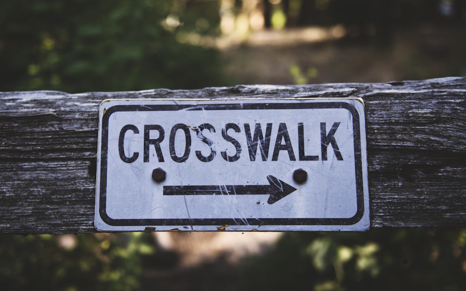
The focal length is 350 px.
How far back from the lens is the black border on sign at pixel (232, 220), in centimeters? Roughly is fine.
~39 centimeters
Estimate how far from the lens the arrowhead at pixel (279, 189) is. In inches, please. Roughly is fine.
~16 inches
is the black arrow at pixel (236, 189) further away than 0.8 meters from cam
no
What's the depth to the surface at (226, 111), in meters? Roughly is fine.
~0.41 meters
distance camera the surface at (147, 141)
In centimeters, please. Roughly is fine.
~41 centimeters
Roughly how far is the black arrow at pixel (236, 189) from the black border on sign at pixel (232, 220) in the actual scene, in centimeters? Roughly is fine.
~3 centimeters
